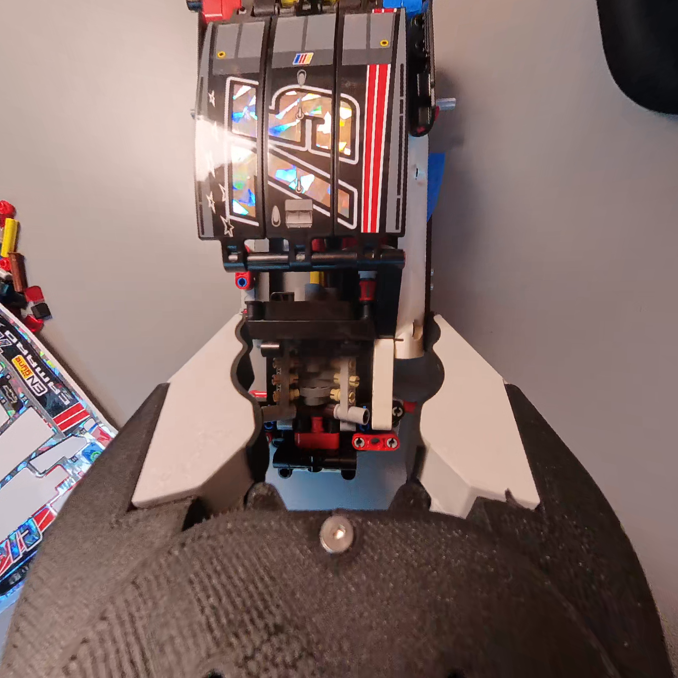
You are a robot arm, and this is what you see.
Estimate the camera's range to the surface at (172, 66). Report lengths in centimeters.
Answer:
16.5 cm
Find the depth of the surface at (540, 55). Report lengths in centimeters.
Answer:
15.4 cm
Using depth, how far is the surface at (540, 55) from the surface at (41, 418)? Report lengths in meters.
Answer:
0.354 m
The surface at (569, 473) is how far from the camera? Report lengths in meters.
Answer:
0.064 m
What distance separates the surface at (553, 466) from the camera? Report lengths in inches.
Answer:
2.6 in
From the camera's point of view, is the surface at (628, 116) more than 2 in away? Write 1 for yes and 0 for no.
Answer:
1
